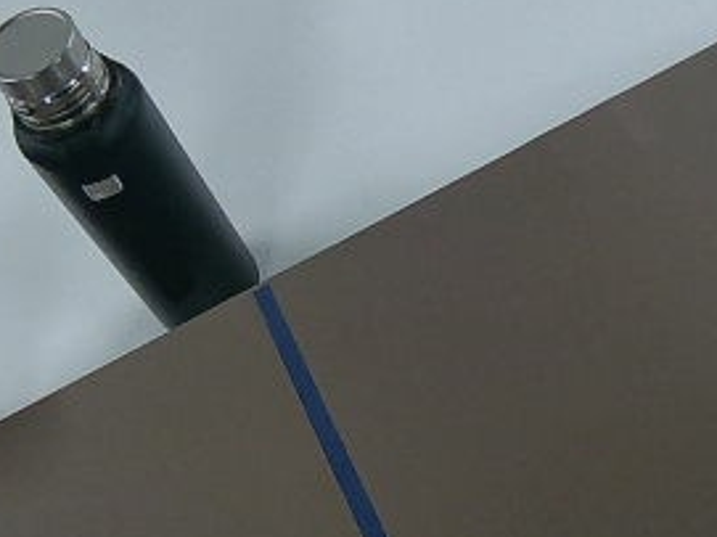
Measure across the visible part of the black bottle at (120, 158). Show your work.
Physical size ≈ 6.5 cm
Edges: (61, 197), (168, 128)
Size in pixels = √((168 − 61)² + (197 − 128)²) = 127 px
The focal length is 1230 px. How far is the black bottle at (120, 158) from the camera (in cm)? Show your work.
Distance from the camera = focal length × physical size / size in pixels = 1230 × 6.5 / 127 = 63.0 cm
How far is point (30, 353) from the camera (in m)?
0.790
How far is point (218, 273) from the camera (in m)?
0.712
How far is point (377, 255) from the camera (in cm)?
63.6
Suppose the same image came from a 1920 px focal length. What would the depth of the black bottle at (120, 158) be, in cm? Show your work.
Distance from the camera = focal length × physical size / size in pixels = 1920 × 6.5 / 127 = 98.3 cm
